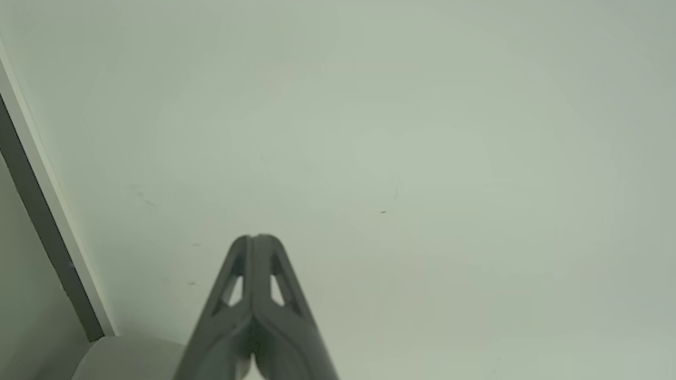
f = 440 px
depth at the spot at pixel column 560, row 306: 73cm.
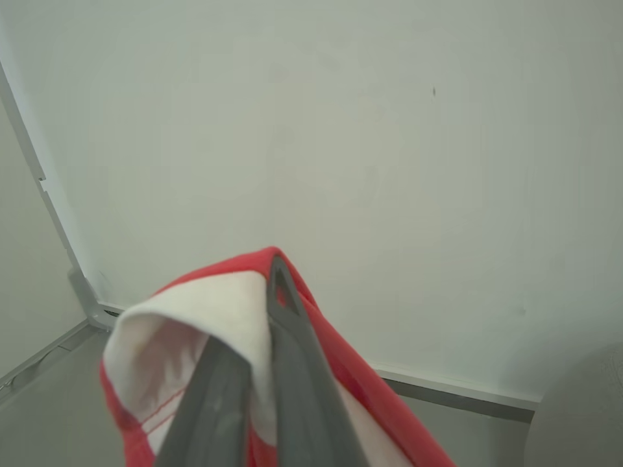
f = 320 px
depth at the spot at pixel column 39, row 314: 72cm.
